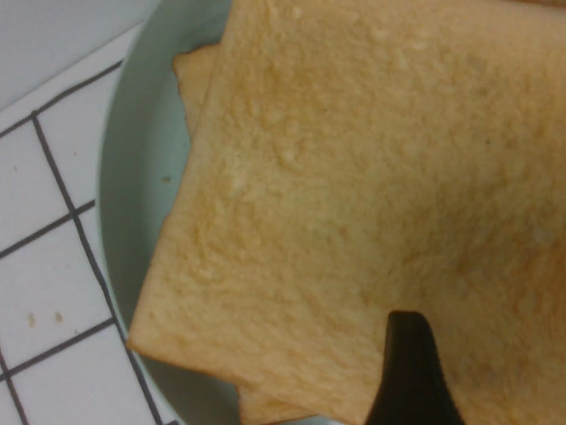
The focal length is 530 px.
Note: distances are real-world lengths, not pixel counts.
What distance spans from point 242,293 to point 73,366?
0.09m

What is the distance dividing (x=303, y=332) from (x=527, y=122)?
0.07 metres

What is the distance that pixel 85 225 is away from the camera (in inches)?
7.90

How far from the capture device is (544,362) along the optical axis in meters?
0.12

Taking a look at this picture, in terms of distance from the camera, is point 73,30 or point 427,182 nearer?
point 427,182

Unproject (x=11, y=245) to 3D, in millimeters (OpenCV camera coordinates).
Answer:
(-102, 13, 208)

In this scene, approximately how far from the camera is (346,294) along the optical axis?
13.1cm

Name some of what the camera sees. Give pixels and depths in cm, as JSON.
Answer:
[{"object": "top toast slice", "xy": [384, 195], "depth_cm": 13.1}]

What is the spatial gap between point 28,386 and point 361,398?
0.13 meters

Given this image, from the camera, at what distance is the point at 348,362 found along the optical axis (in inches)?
5.10

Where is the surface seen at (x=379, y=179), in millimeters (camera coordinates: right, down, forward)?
(24, -8, 132)

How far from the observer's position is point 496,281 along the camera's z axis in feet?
0.40

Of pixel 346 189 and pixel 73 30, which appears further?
pixel 73 30

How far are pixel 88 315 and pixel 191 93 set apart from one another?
0.09 meters

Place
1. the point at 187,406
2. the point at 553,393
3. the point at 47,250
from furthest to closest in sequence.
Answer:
the point at 47,250 > the point at 187,406 > the point at 553,393

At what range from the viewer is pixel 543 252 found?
0.12m

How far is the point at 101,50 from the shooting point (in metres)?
0.21

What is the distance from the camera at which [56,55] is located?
8.26 inches
